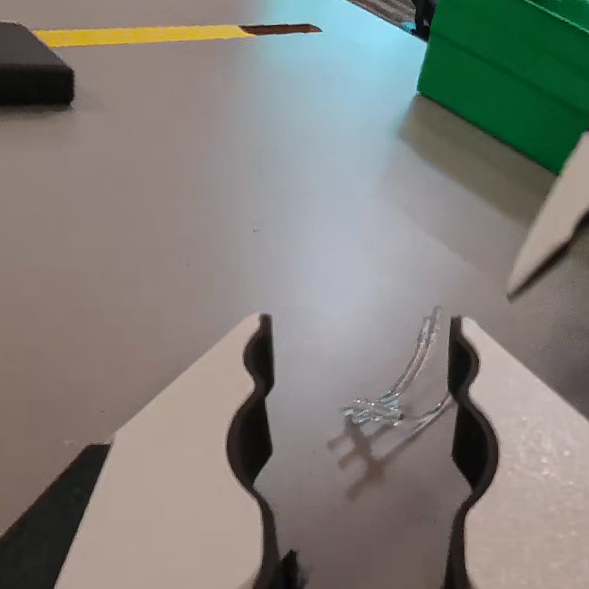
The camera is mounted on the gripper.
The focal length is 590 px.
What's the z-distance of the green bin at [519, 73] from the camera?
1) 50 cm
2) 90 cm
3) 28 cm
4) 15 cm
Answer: 1
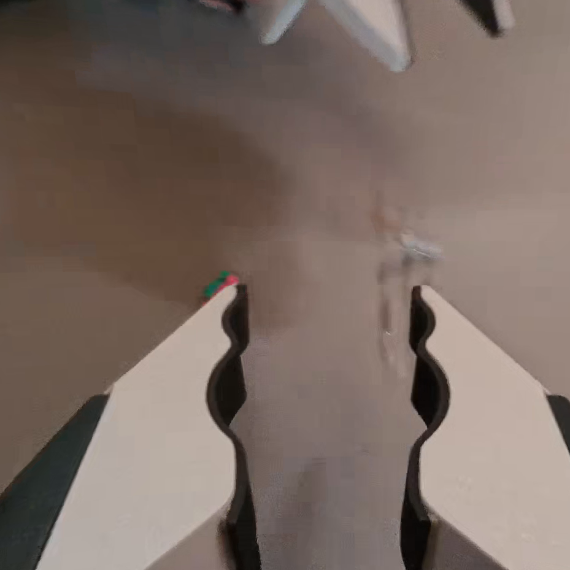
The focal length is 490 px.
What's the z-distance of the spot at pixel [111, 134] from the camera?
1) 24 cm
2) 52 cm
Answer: 1
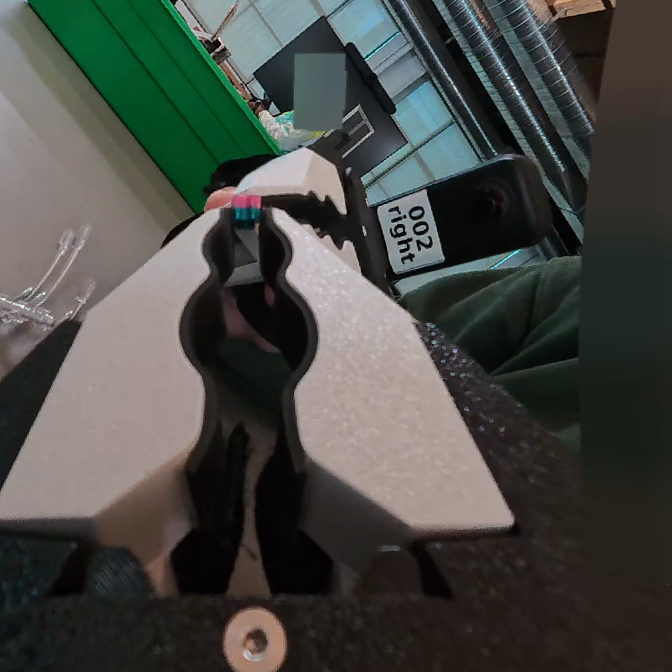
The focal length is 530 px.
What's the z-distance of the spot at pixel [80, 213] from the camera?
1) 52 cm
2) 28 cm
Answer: 2
